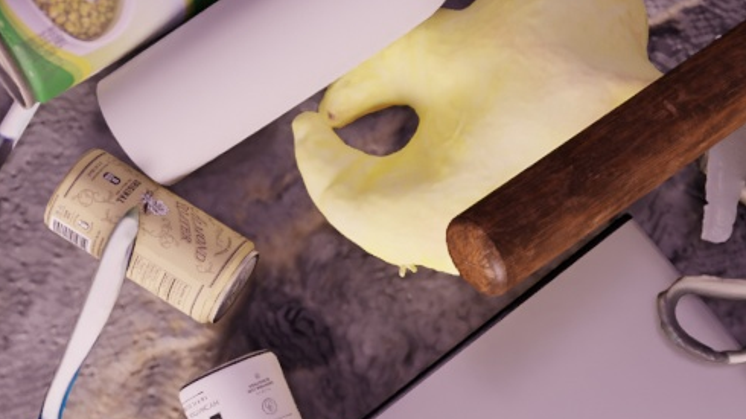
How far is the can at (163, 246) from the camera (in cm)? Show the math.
Endpoints: (62, 180), (241, 290)
Physical size ≈ 8.5 cm
Size in pixels = √((241 - 62)² + (290 - 180)²) = 210 px
Focal length ≈ 1400 px
Depth = focal length · physical size / size in pixels = 1400 · 8.5 / 210 = 56.7 cm
